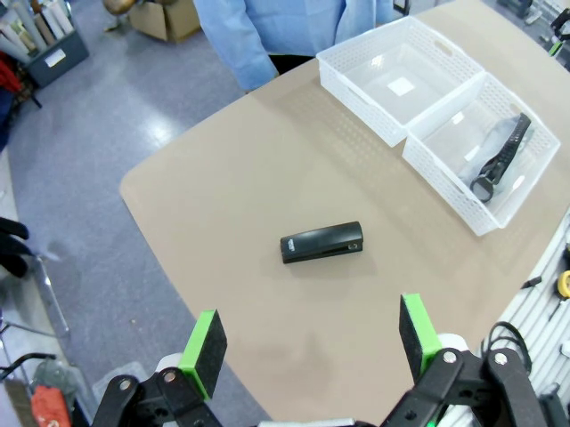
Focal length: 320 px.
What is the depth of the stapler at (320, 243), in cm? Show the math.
Physical span: about 11.4 cm
Edge pixels: (280, 251), (362, 235)
Span in pixels = sqrt((362 - 280)^2 + (251 - 235)^2) = 84 px
Distance from the camera = focal length * physical span / span in pixels = 320 * 11.4 / 84 = 43.4 cm
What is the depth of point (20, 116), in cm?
189.1
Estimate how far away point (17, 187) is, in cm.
163.1
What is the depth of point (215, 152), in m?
0.545
